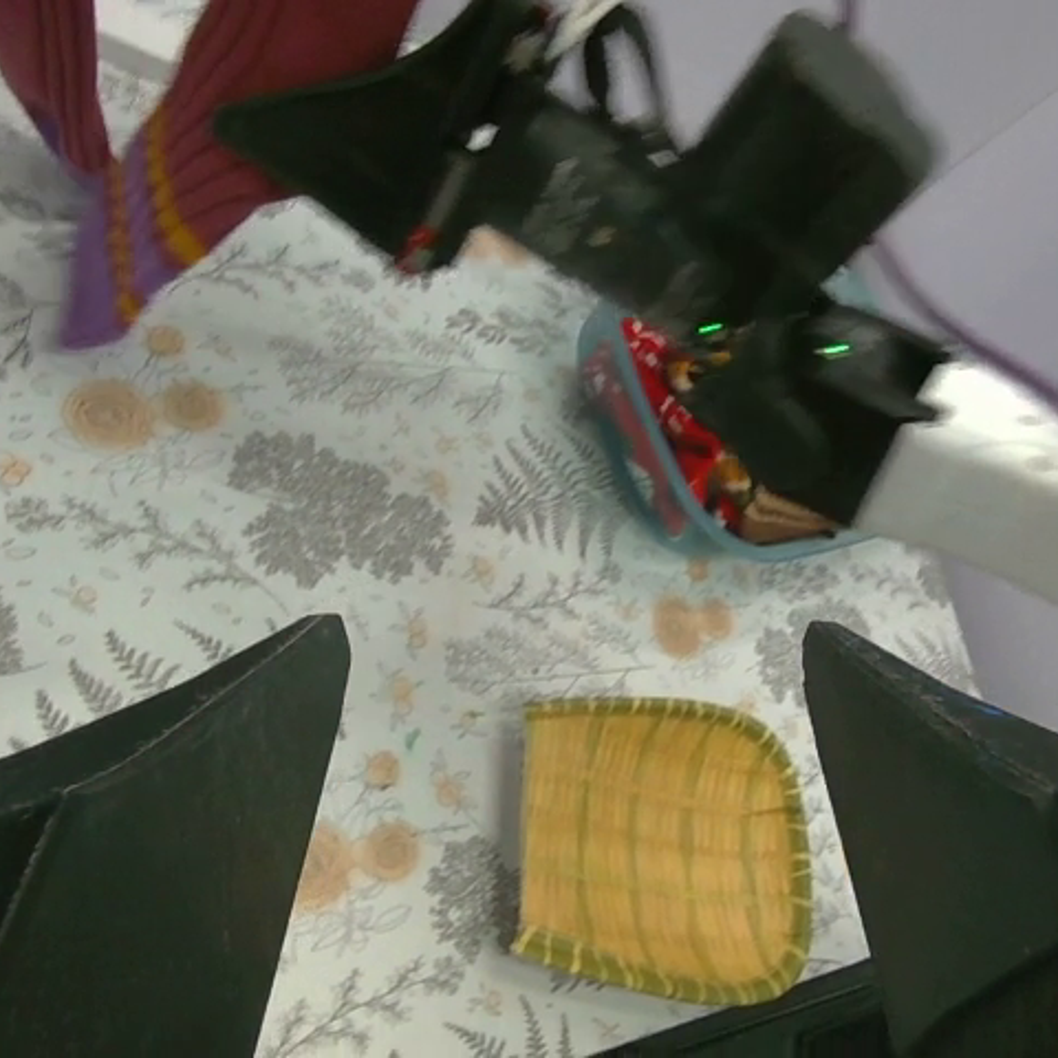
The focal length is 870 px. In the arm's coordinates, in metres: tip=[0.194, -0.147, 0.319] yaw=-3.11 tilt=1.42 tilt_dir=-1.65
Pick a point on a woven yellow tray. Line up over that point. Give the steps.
Woven yellow tray: pixel (668, 876)
Going straight down, the gripper lands at: (140, 853)
Offset right in the image ≈ 0.286 m
Offset up in the image ≈ 0.016 m (as if seen from straight overhead; perspective puts the point's pixel below the landing spot)
Image right, in the arm's axes = (cos(yaw), sin(yaw)) = (cos(-3.11), sin(-3.11)) = (-1.000, -0.032)
Image up, in the arm's axes = (-sin(yaw), cos(yaw)) = (0.032, -1.000)
Move = offset right * image right + offset up * image up = 0.286 * (-1.000, -0.032) + 0.016 * (0.032, -1.000) = (-0.285, -0.025) m
Goal = tip + move = (0.194, -0.147) + (-0.285, -0.025) = (-0.091, -0.172) m
Length of the move = sqrt((-0.285)^2 + (-0.025)^2) = 0.286 m
Lined up before the move (within 0.02 m)? 0.286 >= 0.02, so no
